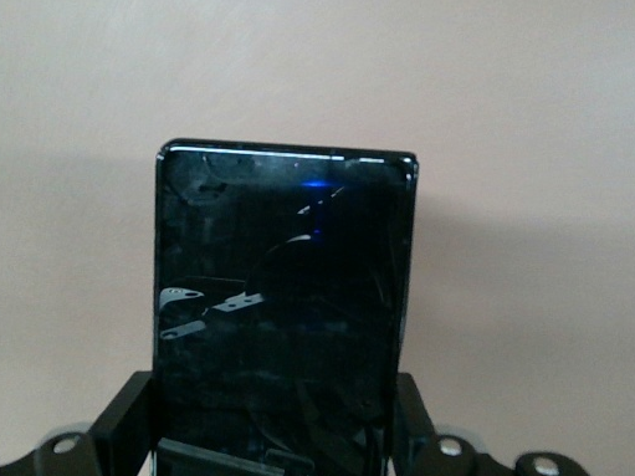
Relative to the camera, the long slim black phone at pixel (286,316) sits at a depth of 132 mm.
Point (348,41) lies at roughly 233 mm from the camera.
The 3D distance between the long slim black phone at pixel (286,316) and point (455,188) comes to 151 mm.
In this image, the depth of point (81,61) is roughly 232 mm.
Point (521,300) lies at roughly 265 mm from the camera.
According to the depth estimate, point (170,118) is 239 mm from the camera.
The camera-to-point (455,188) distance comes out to 251 mm.
